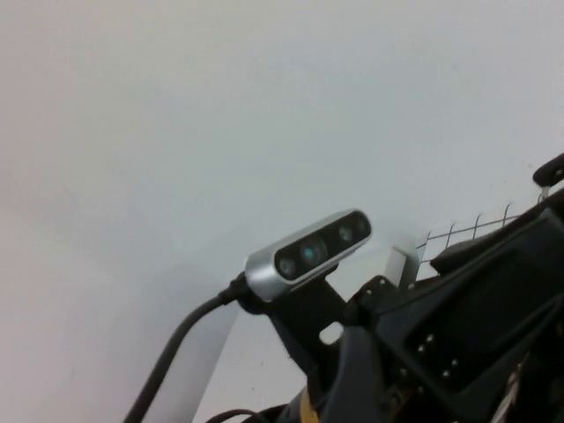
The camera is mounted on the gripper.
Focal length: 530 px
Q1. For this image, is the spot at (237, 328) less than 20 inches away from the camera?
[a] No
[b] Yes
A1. [a]

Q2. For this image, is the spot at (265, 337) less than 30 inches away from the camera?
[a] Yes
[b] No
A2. [b]

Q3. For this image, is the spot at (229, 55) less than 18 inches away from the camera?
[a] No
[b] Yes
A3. [a]

